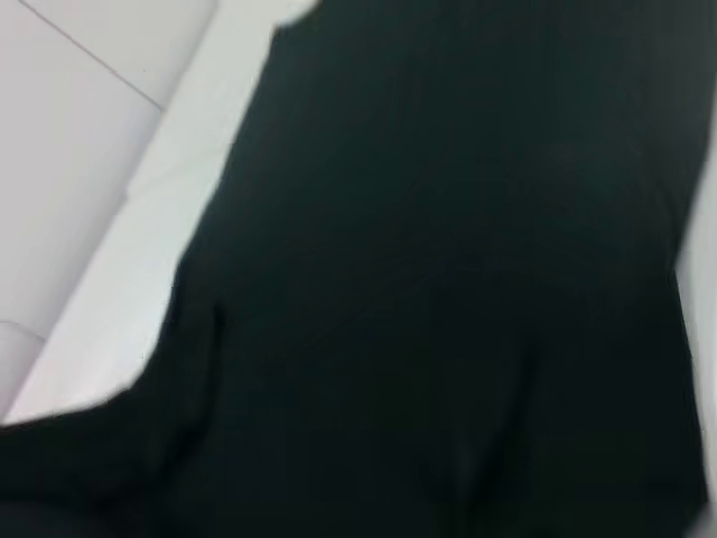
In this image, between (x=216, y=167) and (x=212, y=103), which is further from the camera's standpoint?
(x=212, y=103)

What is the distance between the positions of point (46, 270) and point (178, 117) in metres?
0.29

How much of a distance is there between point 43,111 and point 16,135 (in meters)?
0.06

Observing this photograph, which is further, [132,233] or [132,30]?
[132,30]

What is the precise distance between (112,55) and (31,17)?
0.406ft

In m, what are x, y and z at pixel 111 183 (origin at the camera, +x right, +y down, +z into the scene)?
(-0.390, -0.136, 1.053)

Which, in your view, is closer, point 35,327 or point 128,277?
point 128,277

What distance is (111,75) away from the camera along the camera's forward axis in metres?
1.07

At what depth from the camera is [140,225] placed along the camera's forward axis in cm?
86.3

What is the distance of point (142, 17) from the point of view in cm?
111.5

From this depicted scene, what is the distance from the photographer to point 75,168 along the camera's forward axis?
101.6cm

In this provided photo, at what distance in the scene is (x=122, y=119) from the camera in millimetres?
1077

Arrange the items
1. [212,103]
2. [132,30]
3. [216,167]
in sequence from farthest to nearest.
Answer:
1. [132,30]
2. [212,103]
3. [216,167]

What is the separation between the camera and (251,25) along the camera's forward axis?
944 millimetres

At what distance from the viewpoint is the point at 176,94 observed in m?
1.07

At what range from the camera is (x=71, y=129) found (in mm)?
1017

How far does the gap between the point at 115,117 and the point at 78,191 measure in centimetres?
13.8

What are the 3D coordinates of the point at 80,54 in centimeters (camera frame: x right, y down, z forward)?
(-43.0, -32.8, 103.6)

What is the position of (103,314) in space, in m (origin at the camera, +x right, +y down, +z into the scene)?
(-0.301, 0.050, 0.789)

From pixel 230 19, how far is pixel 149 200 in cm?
34.3

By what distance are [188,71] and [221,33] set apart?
0.282ft

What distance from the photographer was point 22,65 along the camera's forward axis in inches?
38.41

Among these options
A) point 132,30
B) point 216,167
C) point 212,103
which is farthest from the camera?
point 132,30
